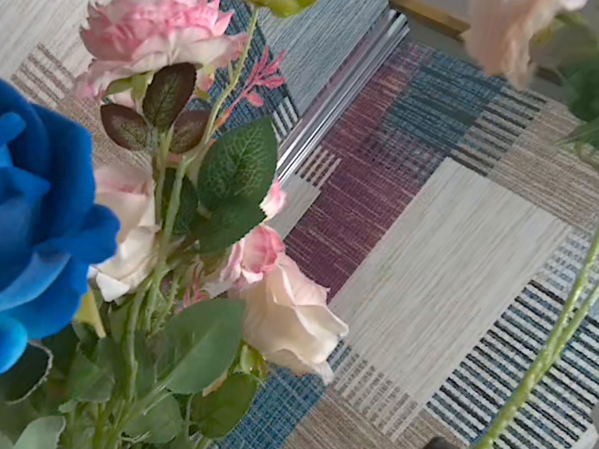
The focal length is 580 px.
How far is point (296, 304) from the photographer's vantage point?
0.315m

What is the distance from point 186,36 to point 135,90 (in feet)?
0.143

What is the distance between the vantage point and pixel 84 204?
0.433ft

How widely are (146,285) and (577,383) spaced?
0.665m

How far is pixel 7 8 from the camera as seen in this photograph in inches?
21.80

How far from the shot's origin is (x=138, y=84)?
271 millimetres

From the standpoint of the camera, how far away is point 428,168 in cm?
92.8

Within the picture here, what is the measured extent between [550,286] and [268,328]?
0.600m

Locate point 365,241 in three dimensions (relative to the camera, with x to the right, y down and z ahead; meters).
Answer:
(0.089, 0.029, 0.919)

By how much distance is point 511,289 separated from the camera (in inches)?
32.69

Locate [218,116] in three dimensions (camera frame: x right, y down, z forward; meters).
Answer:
(-0.042, -0.047, 0.290)

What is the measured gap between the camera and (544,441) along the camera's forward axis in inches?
29.95

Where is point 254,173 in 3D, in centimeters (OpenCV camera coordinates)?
(-2.3, -2.0, 27.2)

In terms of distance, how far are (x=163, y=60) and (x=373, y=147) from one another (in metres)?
0.733

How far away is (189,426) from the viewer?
0.336m

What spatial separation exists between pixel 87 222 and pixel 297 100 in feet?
2.805

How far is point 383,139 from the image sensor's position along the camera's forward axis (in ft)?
3.180

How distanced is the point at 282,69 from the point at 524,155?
0.354 metres
